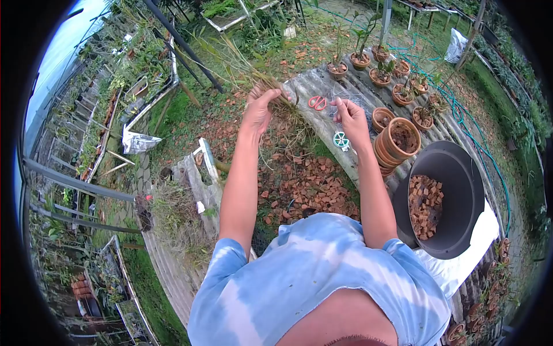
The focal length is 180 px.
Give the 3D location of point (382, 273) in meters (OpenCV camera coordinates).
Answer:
(0.140, 0.141, 0.203)

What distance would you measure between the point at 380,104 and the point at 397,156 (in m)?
0.577

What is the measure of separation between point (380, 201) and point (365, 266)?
0.667 ft

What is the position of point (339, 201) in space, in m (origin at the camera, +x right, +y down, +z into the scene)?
(0.430, 0.196, 1.404)

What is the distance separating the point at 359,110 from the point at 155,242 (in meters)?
1.435

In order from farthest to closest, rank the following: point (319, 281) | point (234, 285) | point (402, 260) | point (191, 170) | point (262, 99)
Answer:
point (191, 170) → point (262, 99) → point (402, 260) → point (234, 285) → point (319, 281)

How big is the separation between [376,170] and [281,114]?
262mm

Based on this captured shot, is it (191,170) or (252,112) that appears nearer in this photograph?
(252,112)

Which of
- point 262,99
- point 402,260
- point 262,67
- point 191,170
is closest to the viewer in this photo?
point 402,260

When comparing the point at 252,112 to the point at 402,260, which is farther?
the point at 252,112

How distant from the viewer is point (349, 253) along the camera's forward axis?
257mm

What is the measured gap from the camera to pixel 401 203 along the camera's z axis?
0.767m

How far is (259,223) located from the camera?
58.11 inches

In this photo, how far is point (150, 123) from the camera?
198.3 centimetres

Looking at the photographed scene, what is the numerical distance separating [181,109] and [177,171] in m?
1.409

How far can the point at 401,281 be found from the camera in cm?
18.7

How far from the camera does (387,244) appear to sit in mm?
320

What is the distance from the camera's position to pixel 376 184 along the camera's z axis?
1.259 ft

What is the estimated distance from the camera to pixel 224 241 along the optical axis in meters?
0.326

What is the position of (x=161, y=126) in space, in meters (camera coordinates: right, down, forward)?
(-1.766, -0.715, 1.978)

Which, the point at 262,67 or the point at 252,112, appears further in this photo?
the point at 262,67

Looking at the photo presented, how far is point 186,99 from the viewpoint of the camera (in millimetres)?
2066

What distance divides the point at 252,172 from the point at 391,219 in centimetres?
35.0
